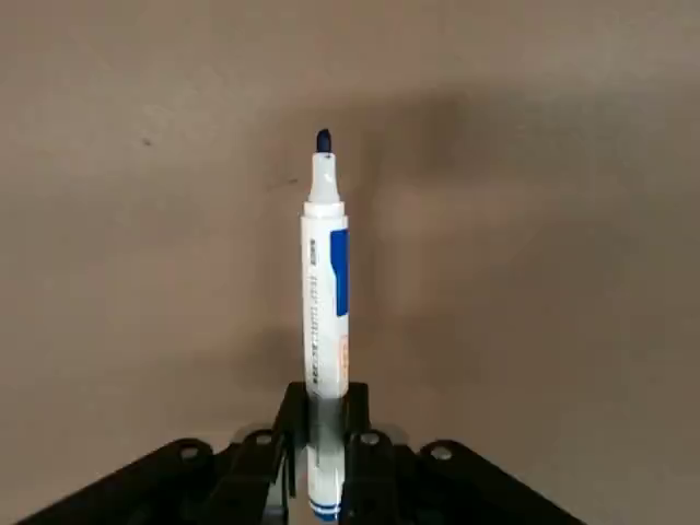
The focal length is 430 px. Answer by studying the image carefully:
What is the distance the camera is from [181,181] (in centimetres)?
15.9

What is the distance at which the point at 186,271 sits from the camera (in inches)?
6.66

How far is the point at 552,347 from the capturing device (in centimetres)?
18.1

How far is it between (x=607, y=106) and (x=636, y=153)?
0.022 meters

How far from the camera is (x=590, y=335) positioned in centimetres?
18.0

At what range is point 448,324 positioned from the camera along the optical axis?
17.7 centimetres

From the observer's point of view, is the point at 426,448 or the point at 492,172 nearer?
the point at 426,448

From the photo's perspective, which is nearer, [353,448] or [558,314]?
[353,448]

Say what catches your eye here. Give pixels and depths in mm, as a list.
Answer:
- marker [326, 328]: 130 mm

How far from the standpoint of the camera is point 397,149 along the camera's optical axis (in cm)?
15.7

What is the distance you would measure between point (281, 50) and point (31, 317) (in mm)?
147

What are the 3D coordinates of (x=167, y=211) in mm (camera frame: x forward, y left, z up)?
(162, 71, 22)

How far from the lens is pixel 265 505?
0.086 m

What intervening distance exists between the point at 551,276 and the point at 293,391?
112 mm

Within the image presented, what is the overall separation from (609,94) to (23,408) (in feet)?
0.889

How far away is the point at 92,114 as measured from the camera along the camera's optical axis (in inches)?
5.99

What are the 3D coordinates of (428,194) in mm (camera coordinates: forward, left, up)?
(162, -29, 28)

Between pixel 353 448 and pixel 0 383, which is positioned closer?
pixel 353 448
